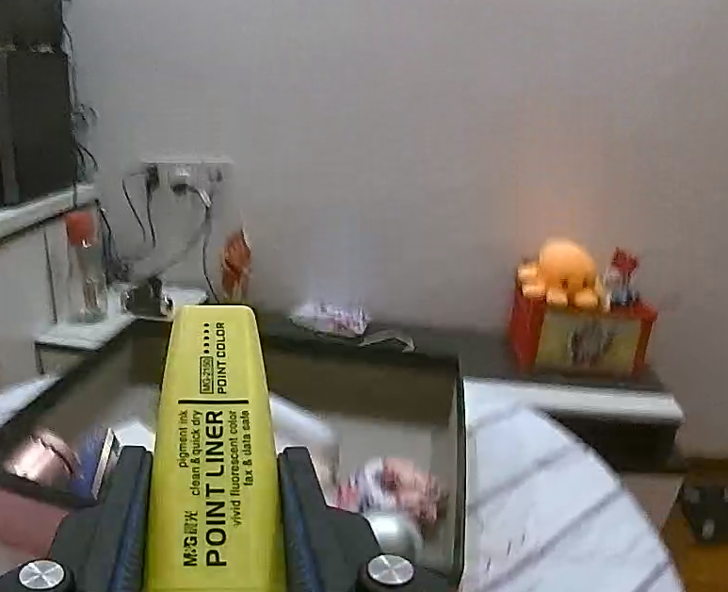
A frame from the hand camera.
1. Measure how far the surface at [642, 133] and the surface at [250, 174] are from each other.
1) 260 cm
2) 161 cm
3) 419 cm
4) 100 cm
4) 100 cm
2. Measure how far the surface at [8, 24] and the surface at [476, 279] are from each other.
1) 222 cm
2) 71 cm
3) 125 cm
3) 125 cm
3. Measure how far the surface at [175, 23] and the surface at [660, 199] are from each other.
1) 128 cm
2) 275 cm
1) 128 cm
